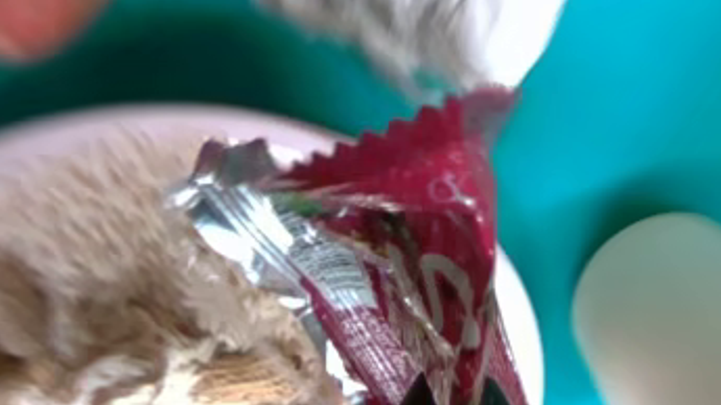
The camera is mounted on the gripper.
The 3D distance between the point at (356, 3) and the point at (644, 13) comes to 3.5 inches.
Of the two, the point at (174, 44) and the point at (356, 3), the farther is the point at (174, 44).
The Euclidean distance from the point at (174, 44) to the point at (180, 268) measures 2.1 inches.
